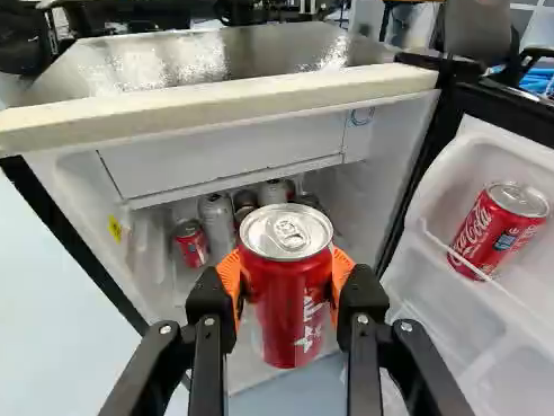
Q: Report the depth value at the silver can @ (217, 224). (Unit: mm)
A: 520mm
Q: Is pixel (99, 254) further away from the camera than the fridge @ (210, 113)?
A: yes
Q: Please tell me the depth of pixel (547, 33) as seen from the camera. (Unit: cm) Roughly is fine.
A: 234cm
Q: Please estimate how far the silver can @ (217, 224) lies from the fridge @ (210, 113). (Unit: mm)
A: 304mm
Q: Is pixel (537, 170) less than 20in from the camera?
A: yes
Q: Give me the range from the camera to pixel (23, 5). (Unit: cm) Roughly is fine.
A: 150cm
